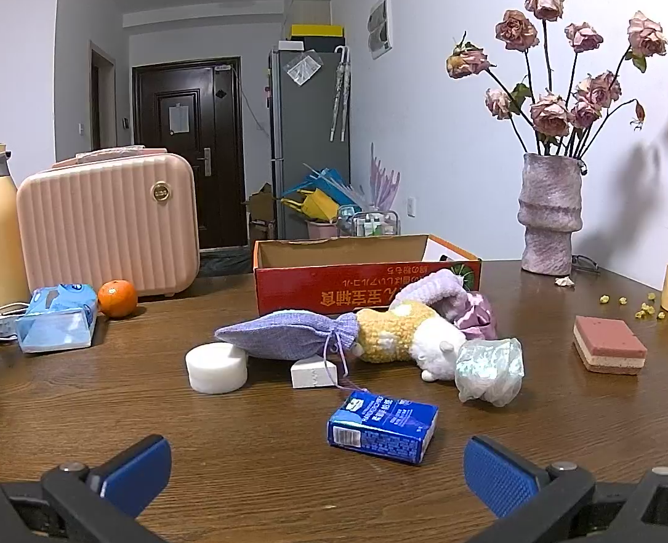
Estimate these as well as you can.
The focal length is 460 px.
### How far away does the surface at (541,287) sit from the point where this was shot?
76.4 cm.

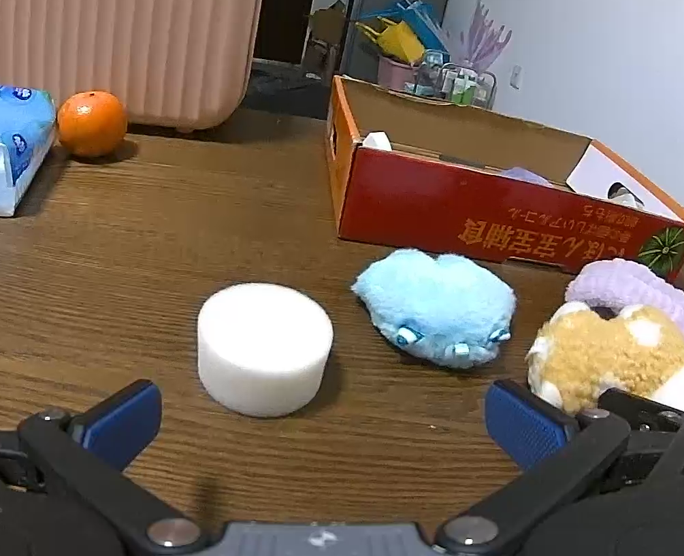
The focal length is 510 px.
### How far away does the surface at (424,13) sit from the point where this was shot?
220.0 cm.

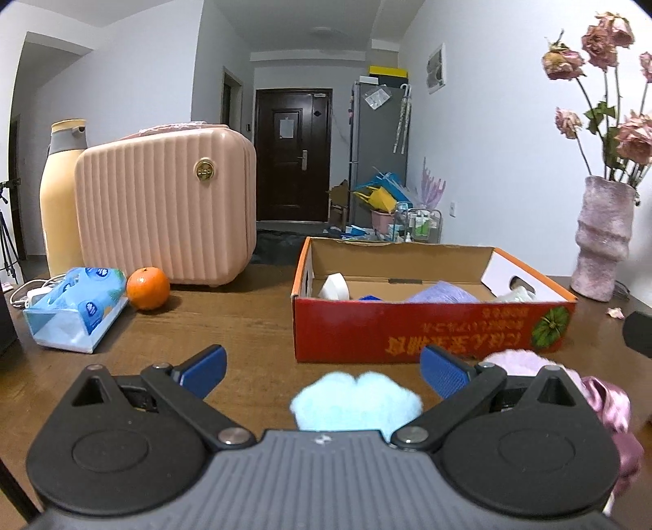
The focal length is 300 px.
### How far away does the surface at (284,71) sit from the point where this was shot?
388.7 cm.

